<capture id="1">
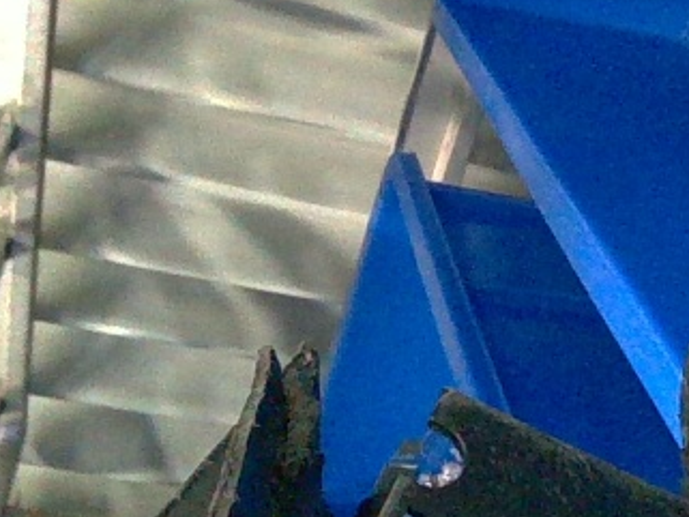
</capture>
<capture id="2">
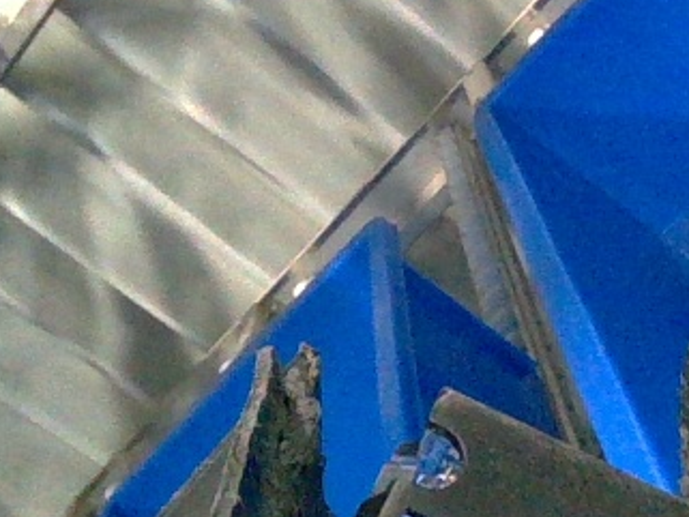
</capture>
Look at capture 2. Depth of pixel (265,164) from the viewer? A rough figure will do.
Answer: around 109 centimetres
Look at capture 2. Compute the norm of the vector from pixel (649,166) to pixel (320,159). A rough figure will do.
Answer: around 60 centimetres
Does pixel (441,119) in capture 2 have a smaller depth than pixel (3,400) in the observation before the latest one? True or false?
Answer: true
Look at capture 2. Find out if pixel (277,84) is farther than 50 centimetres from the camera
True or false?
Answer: true
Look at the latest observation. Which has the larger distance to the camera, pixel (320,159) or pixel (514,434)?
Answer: pixel (320,159)
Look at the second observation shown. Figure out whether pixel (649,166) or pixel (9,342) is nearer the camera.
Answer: pixel (649,166)
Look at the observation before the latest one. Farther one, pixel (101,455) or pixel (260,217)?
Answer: pixel (101,455)
